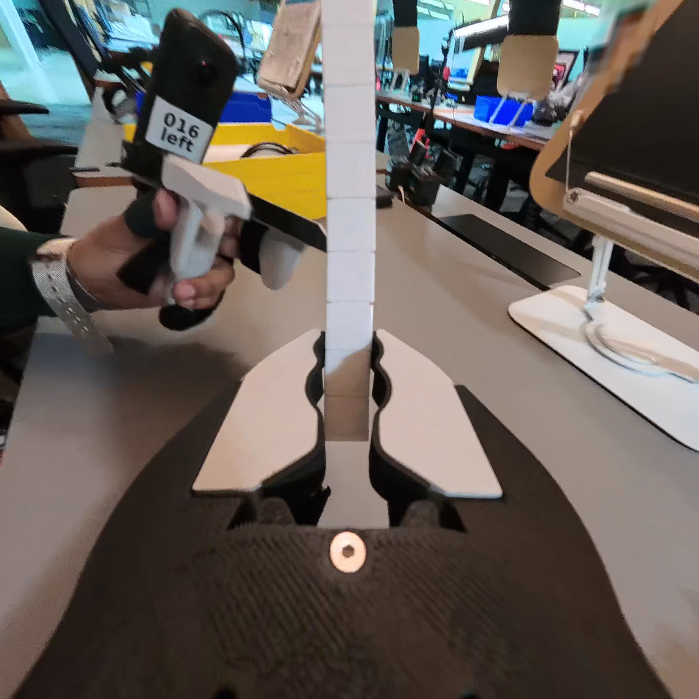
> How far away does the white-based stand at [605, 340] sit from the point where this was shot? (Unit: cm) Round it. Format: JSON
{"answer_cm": 33}
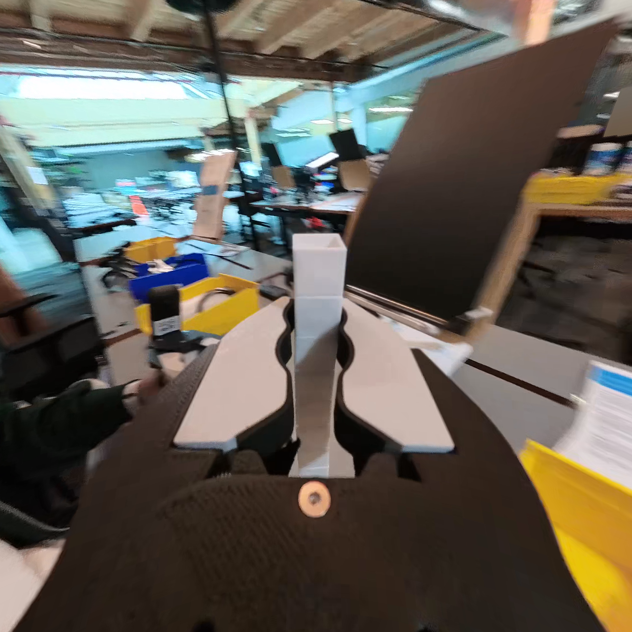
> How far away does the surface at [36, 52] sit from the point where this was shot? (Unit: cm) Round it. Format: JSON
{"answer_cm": 397}
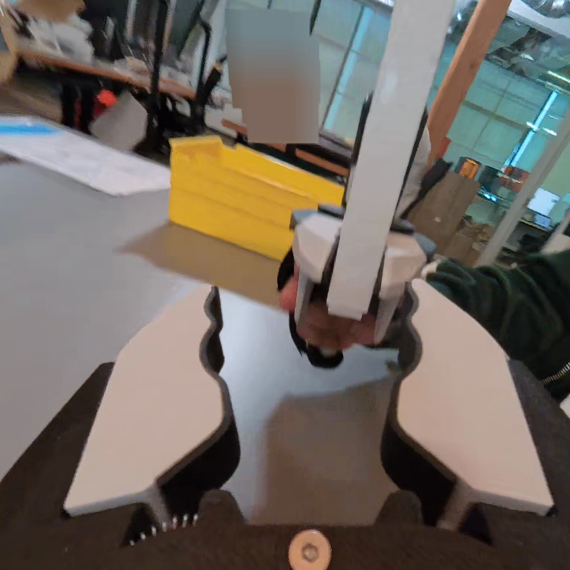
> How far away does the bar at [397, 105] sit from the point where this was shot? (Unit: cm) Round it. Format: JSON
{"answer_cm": 13}
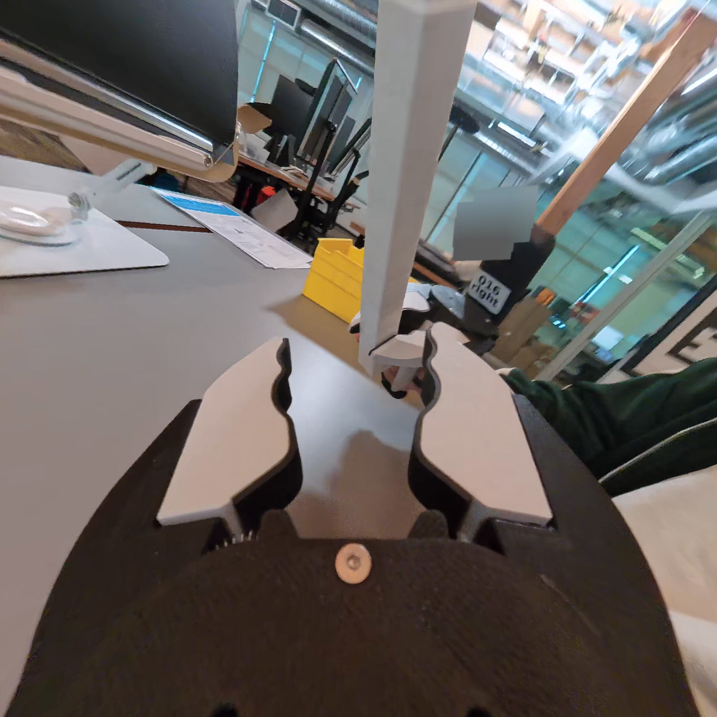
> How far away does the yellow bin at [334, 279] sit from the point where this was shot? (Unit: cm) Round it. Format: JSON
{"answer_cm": 52}
